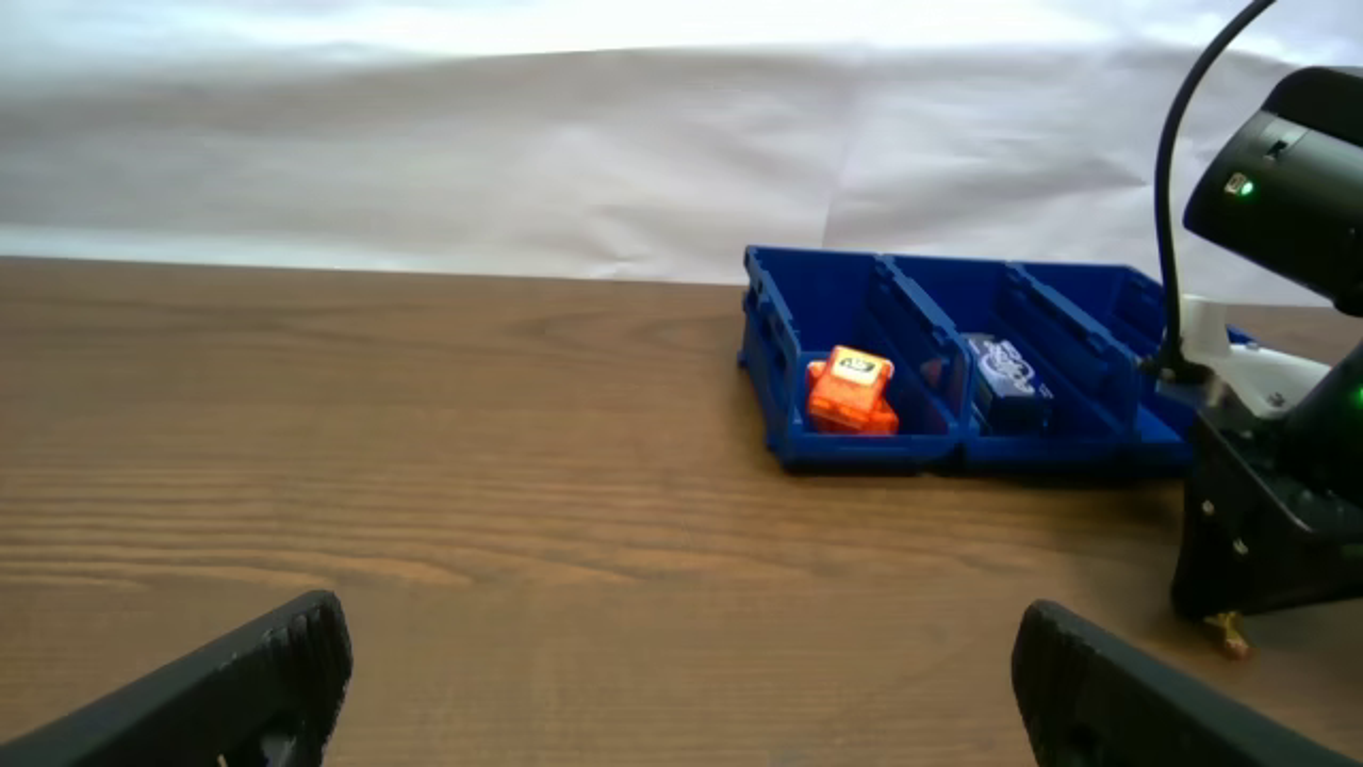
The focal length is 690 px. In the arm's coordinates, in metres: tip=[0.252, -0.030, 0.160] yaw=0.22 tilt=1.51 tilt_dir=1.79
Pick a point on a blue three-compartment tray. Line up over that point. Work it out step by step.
Blue three-compartment tray: pixel (874, 452)
Where the gripper would land: below the picture
Offset right in the picture ≈ 0.112 m
Offset up in the picture ≈ 0.256 m
Picture right, in the arm's axes = (cos(yaw), sin(yaw)) = (cos(0.22), sin(0.22)) = (0.976, 0.218)
Picture up, in the arm's axes = (-sin(yaw), cos(yaw)) = (-0.218, 0.976)
Move = offset right × picture right + offset up × picture up = 0.112 × (0.976, 0.218) + 0.256 × (-0.218, 0.976) = (0.054, 0.274) m
Target = tip + move = (0.252, -0.030) + (0.054, 0.274) = (0.306, 0.244) m
Length of the move = √(0.054² + 0.274²) = 0.279 m
Lined up before moving (within 0.02 m)? 0.279 ≥ 0.02, so no
